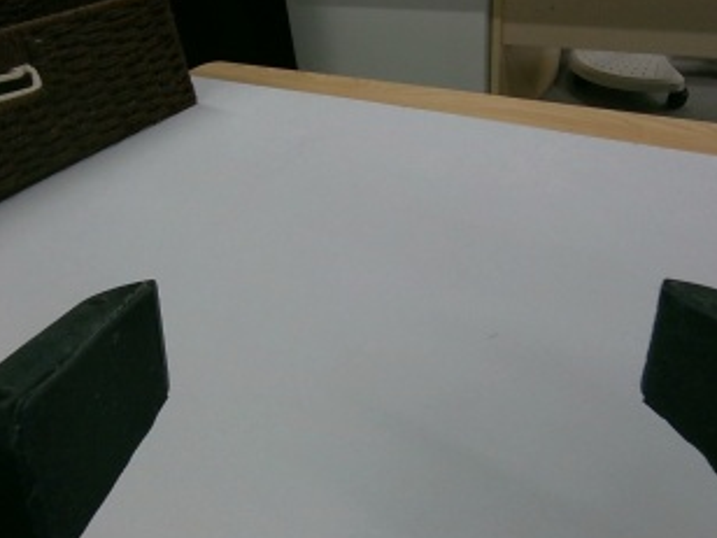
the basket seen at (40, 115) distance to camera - 42.9 cm
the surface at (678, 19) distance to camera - 116.8 cm
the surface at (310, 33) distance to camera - 170.1 cm
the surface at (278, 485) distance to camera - 20.4 cm
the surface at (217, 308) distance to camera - 29.1 cm
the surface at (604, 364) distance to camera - 22.7 cm
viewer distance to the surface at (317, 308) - 28.0 cm
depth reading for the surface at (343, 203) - 35.7 cm
